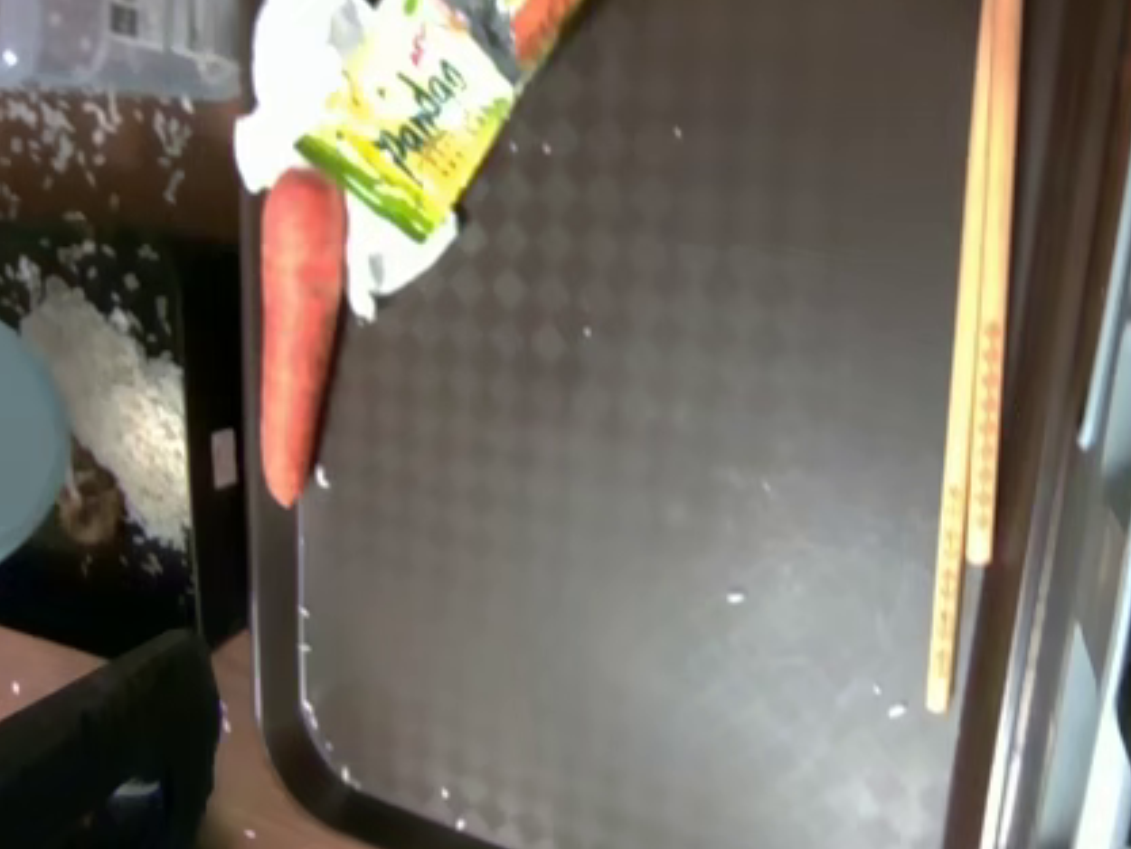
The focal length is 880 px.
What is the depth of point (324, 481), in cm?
36.1
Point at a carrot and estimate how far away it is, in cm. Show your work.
Position in the image: (307, 204)
Edges: (264, 337), (332, 337)
Apparent size = 332 - 264 = 68 px
Actual size ~ 2.5 cm
Distance from the camera = focal length * actual size / apparent size = 880 * 2.5 / 68 = 32.4 cm
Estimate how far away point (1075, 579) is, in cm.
22.2
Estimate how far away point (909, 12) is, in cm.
25.0
